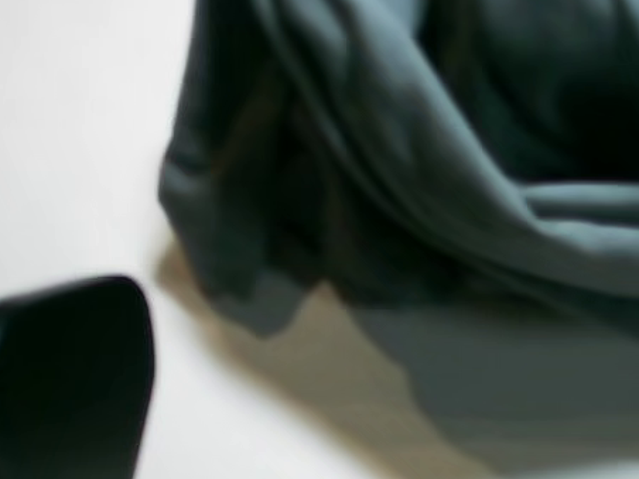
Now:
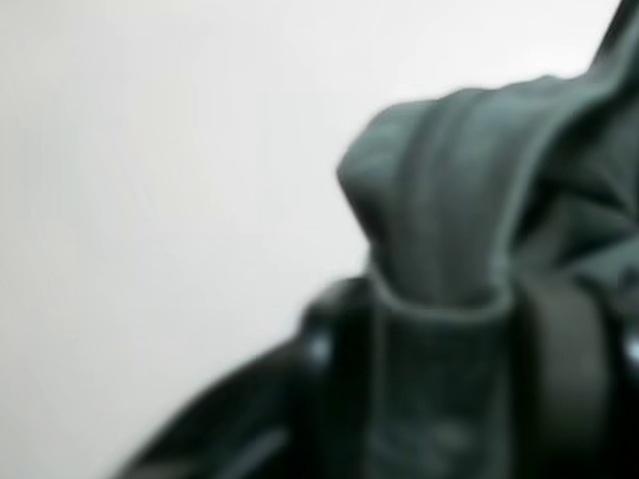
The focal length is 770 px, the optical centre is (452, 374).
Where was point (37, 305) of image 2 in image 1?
[96, 113]
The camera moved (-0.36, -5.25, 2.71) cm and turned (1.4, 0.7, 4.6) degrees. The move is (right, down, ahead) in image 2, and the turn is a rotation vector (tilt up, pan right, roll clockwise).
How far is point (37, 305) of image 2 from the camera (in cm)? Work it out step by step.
Same point in image 1: (96, 113)
Lens distortion: small
With the camera's turn undone = (96, 113) rotated by (-1.4, -0.7, -4.6) degrees = (68, 162)
Shift in y = 162 - 305 = -143 px
Pixels from centre = 162 - 374 = -212 px
Depth = (focal length · move down - pixels from centre · move ahead) / shift = (770 · (-5.25) - (-212) · 2.71) / (-143) = (-4042.5 - (-574.52)) / (-143) = -3467.98 / (-143) = 24.3 cm
